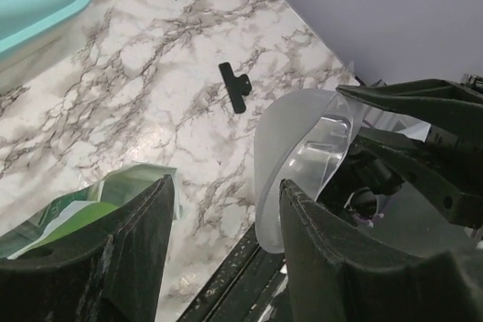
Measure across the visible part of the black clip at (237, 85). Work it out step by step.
Actual size ≈ 4.5 cm
Opposite edges: (227, 89), (250, 82)
Apparent size = √((250 - 227)² + (89 - 82)²) = 24 px
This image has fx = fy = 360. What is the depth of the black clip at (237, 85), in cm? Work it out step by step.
Depth = focal length · actual size / apparent size = 360 · 4.5 / 24 = 67.5 cm
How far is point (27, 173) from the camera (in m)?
0.46
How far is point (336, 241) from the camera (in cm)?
8.2
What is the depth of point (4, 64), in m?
0.46
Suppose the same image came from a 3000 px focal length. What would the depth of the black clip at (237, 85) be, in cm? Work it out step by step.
Depth = focal length · actual size / apparent size = 3000 · 4.5 / 24 = 562.5 cm
